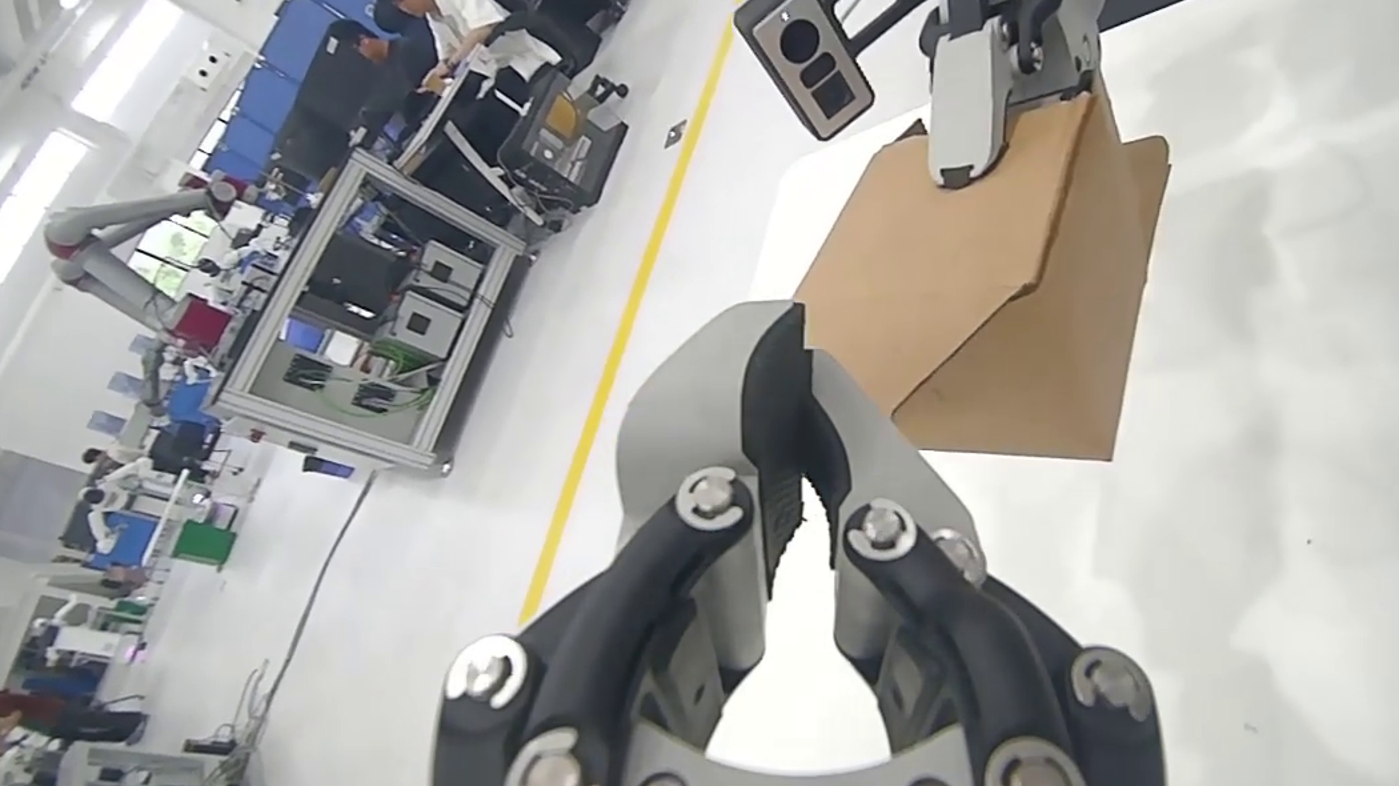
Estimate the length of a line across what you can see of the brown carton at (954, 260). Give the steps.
Physical span ~ 10.1 cm
Opposite edges: (829, 235), (1140, 297)
Span in pixels = sqrt((1140 - 829)**2 + (297 - 235)**2) = 317 px
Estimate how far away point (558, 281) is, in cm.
290.0
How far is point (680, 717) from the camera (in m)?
0.081
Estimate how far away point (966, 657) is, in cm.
7.2
